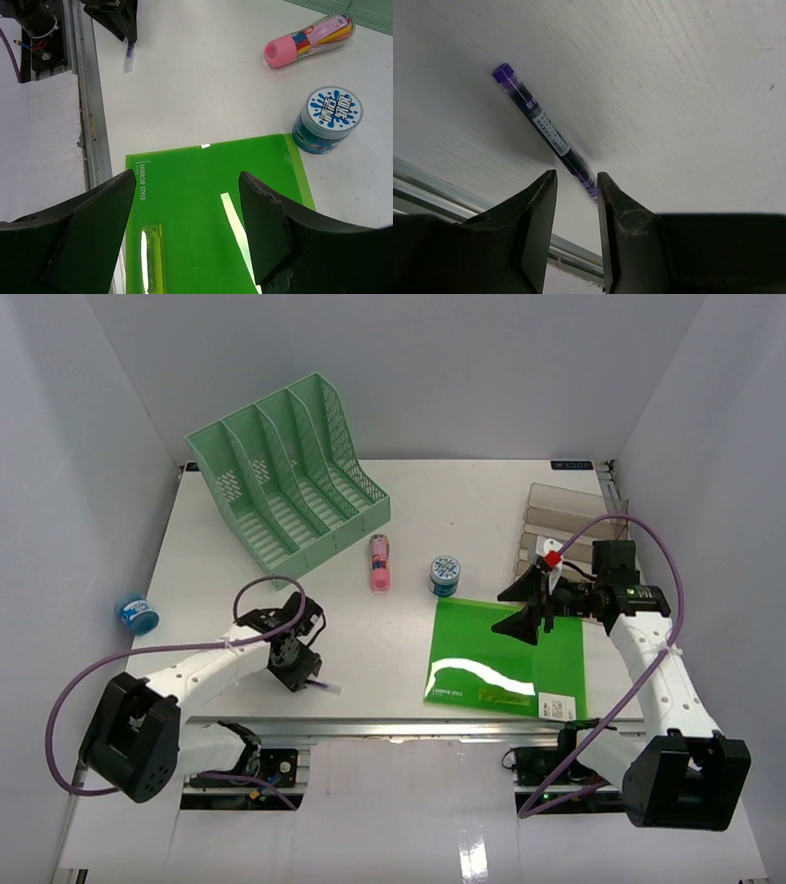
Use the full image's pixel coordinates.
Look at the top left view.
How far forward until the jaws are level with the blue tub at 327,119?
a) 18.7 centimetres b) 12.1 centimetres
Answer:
b) 12.1 centimetres
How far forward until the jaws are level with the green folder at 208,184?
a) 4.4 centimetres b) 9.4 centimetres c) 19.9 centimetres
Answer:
b) 9.4 centimetres
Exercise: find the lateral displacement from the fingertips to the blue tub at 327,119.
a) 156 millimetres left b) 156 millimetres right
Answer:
b) 156 millimetres right
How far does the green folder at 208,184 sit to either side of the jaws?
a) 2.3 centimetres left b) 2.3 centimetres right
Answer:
b) 2.3 centimetres right
